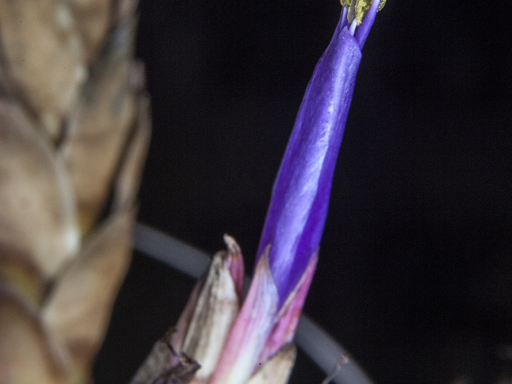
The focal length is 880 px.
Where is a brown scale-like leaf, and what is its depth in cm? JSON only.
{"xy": [102, 125], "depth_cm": 8.5}
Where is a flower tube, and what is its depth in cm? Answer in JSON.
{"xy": [304, 176], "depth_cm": 6.4}
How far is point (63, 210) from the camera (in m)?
0.08
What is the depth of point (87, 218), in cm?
8.8
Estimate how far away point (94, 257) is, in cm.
8.5
